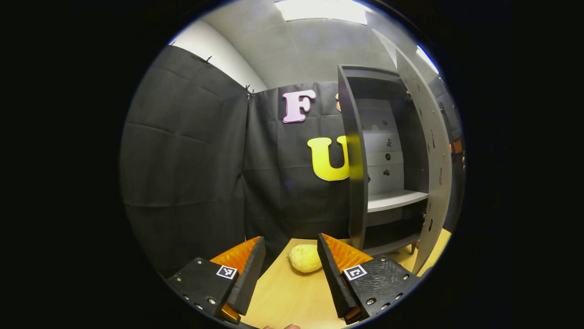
Q: Who is nearer to the camera, the pale shelf or the spot at [219, 137]?
A: pale shelf
